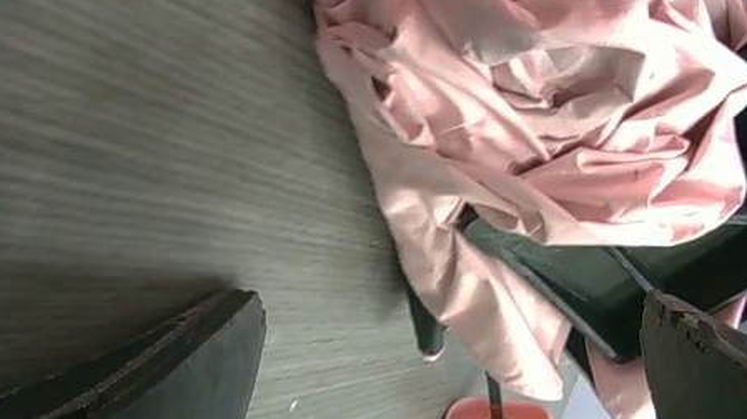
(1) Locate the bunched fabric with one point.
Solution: column 546, row 73
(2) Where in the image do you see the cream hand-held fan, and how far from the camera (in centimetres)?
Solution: This image doesn't seem to have a cream hand-held fan in it.
